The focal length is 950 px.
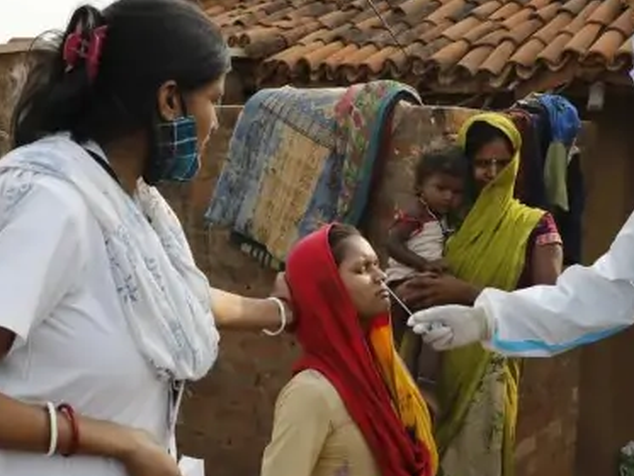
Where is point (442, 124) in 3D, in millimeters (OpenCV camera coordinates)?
(512, -459, 3802)

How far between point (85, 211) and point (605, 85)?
13.8ft

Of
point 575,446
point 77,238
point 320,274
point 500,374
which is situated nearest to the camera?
point 77,238

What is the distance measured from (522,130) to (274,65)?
126 inches

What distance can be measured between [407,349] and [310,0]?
200 inches

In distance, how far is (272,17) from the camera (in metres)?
7.77

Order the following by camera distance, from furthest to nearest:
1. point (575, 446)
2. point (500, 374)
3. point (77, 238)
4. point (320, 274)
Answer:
point (575, 446)
point (500, 374)
point (320, 274)
point (77, 238)

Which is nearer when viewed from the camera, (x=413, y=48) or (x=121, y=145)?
(x=121, y=145)

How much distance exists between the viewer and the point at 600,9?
583 cm

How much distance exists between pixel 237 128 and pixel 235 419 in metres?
1.40

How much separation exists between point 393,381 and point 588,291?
0.60 m

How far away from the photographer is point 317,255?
250 centimetres

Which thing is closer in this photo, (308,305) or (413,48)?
(308,305)

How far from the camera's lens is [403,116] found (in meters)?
3.94

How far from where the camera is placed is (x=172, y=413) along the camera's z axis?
176 centimetres

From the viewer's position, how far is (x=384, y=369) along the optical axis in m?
2.59

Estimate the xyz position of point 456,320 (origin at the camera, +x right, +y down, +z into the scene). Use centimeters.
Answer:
(35, 21, 238)

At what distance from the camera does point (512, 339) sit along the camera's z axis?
2363 millimetres

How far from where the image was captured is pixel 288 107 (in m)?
4.24

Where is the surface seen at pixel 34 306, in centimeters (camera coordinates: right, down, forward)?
(-42, 10, 144)

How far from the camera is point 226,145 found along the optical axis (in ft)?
15.1

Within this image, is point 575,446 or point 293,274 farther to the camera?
point 575,446

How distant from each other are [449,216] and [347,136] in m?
0.68
